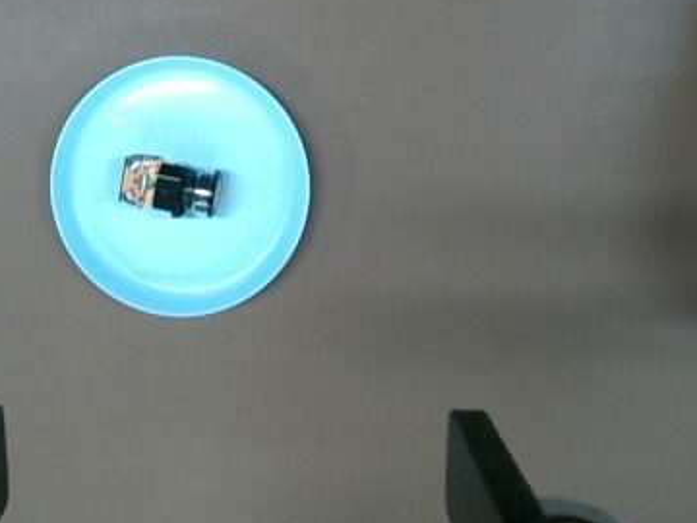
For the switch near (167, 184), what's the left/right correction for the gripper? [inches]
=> 2.5 in left
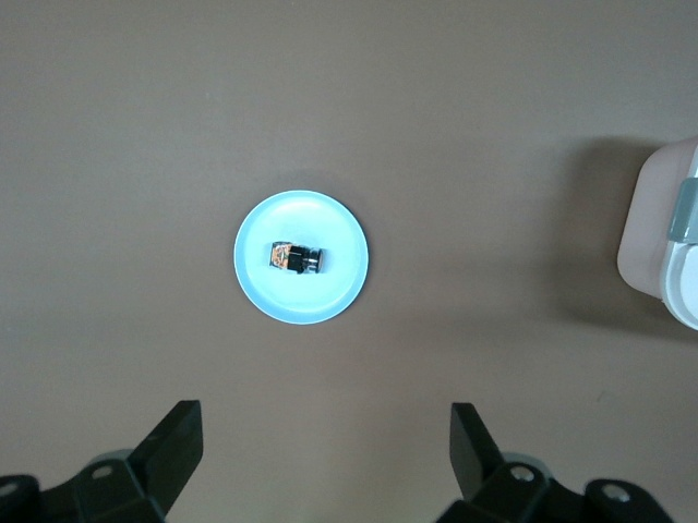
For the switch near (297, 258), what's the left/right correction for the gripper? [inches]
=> 2.5 in left
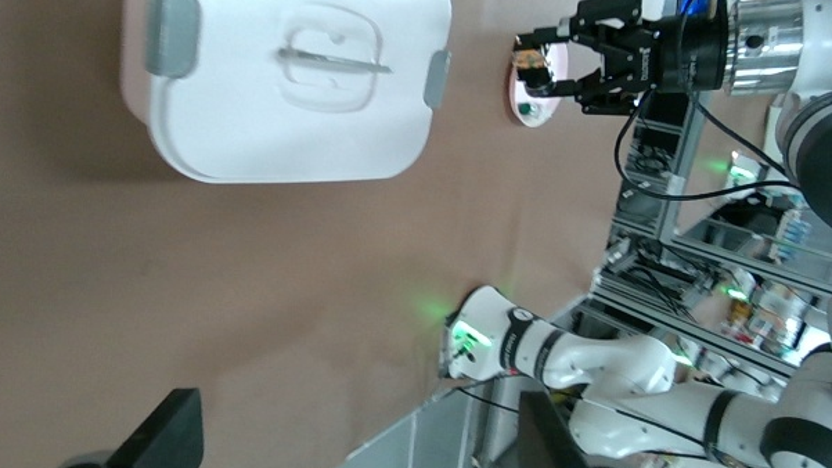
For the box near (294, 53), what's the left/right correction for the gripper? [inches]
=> 3.0 in left
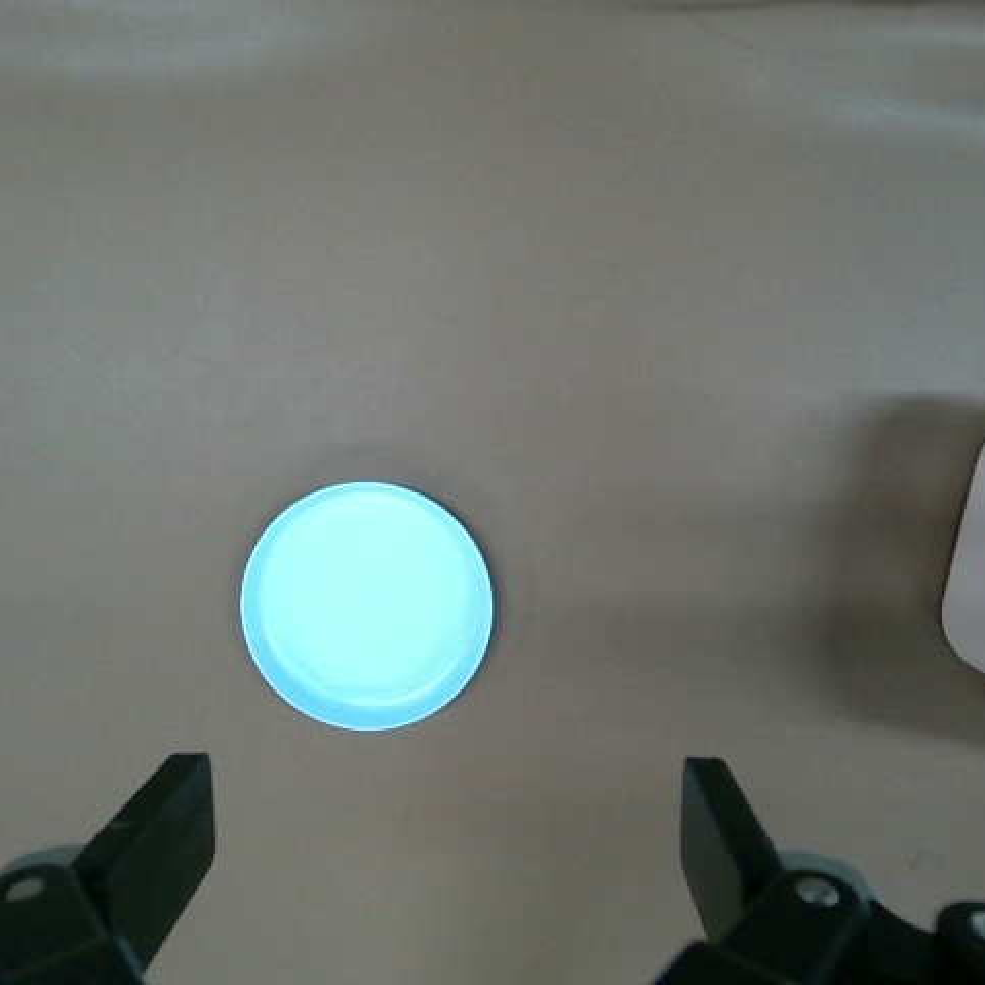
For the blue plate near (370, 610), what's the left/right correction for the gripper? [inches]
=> 3.4 in left
